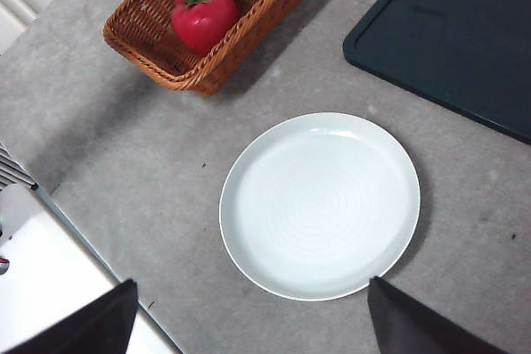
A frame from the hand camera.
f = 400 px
### To place a caption next to the tomato at (205, 12) inside the gap between the tomato at (205, 12) and the gripper, should it sit to the right or left of the tomato at (205, 12)? Return JSON.
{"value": "right"}

### If the next step is grabbing the tomato at (205, 12), which way, left or right in the camera image, should the gripper head? Return JSON.
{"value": "left"}

